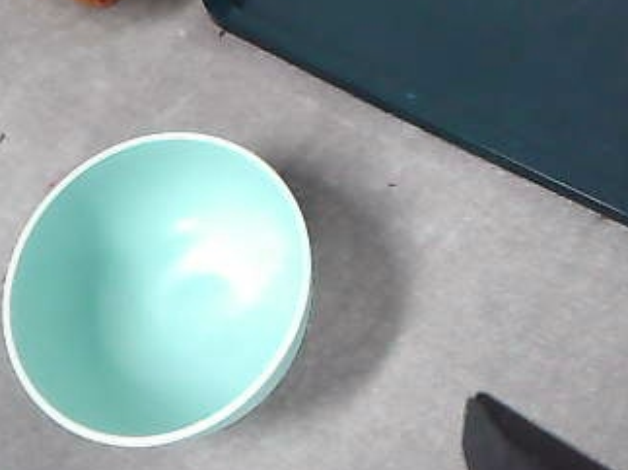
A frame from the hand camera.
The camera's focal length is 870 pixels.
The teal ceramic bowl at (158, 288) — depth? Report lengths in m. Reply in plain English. The teal ceramic bowl at (158, 288) has a depth from the camera of 0.373 m.
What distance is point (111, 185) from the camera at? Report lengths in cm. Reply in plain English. The camera sees point (111, 185) at a depth of 35.4 cm.
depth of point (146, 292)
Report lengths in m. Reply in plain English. Seen from the camera, point (146, 292) lies at a depth of 0.373 m.
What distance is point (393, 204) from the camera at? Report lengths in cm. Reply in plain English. The estimated depth of point (393, 204) from the camera is 36.9 cm.
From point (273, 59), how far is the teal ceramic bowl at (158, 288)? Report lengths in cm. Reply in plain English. In the real scene, point (273, 59) and the teal ceramic bowl at (158, 288) are separated by 12.2 cm, point to point.
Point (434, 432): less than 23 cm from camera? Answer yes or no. no
